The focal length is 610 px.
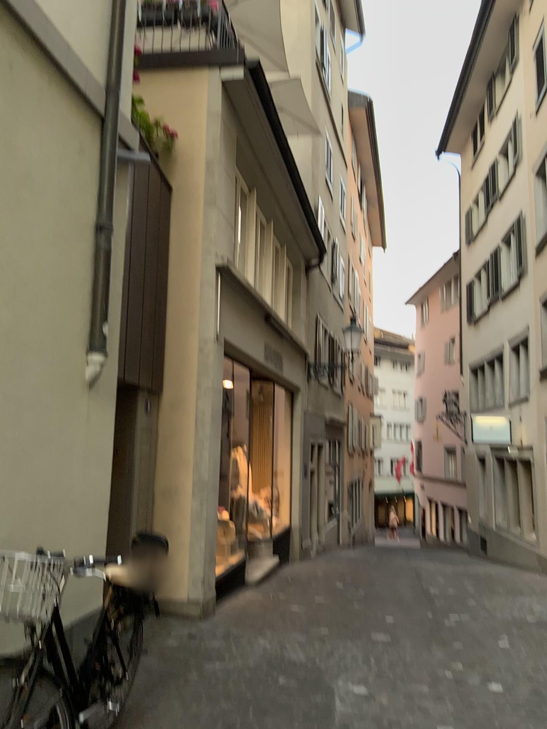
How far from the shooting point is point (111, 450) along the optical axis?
4.16m

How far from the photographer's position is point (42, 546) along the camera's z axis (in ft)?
10.7

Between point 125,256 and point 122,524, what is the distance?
6.12 feet

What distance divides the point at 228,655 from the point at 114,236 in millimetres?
3308

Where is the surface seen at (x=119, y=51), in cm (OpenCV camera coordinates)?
(-104, -209, 409)

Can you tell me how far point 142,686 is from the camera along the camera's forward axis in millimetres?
4168

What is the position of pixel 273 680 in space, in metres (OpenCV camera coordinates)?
(-0.01, 2.31, 4.42)

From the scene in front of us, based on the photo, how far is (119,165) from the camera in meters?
4.08

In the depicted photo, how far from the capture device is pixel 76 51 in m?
3.72

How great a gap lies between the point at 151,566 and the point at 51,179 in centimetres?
245

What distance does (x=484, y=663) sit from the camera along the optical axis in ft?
15.9

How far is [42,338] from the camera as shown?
3.31 metres

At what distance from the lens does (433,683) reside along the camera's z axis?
177 inches

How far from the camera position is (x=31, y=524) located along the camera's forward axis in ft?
10.4

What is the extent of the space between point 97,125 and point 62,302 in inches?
50.6

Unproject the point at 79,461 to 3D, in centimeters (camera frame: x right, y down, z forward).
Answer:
(-119, 60, 372)
